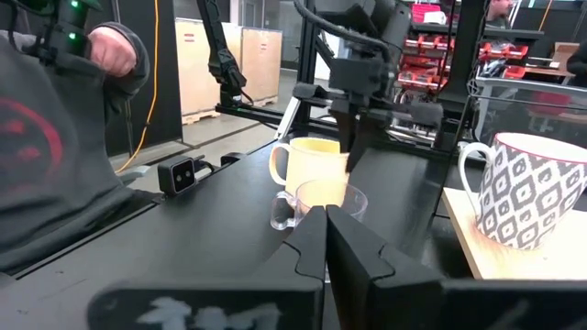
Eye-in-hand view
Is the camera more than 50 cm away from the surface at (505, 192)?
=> no
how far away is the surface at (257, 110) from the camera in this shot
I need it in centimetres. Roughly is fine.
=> Approximately 88 cm.
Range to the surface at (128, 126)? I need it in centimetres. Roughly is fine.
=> It's 228 cm away.
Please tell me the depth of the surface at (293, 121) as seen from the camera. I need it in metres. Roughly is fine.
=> Looks like 0.77 m.
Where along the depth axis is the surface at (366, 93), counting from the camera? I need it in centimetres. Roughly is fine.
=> 31 cm, roughly.
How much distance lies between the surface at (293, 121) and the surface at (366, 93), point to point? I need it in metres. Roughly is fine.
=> approx 0.47 m
